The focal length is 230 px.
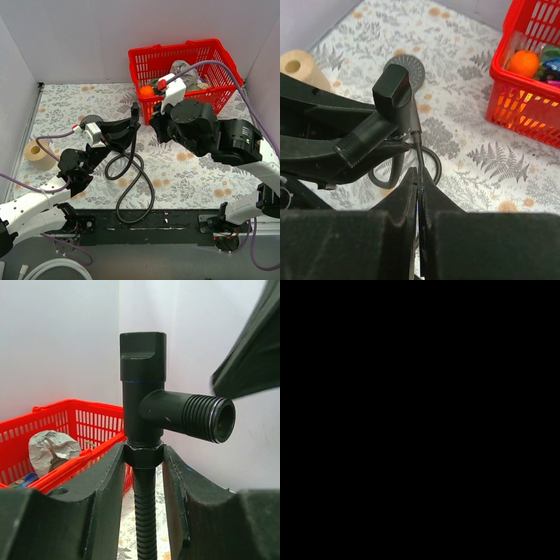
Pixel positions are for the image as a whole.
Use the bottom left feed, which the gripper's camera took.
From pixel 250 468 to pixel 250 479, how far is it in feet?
0.127

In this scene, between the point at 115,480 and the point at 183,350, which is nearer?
the point at 115,480

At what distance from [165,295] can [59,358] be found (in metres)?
0.396

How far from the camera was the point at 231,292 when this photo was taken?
0.623 metres

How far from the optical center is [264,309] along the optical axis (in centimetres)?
12.8

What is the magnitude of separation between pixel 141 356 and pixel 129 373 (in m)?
0.011

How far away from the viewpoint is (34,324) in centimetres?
64.5

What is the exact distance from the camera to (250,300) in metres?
0.600

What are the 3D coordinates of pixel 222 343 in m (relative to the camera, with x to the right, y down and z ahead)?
(0.247, -0.228, 0.672)

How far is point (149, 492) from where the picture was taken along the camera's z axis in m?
0.138

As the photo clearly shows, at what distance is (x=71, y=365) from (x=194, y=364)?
0.409m

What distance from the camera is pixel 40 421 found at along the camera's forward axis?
696mm

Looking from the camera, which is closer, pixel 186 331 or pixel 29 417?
pixel 29 417

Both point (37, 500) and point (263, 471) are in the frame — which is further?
point (263, 471)

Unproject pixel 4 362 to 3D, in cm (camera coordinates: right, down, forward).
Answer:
(-35.7, -15.1, 60.8)

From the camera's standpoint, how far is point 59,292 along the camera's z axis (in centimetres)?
67.8

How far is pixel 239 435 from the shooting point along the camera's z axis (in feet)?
2.356

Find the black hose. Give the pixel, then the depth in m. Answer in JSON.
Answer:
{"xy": [145, 525], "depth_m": 0.146}
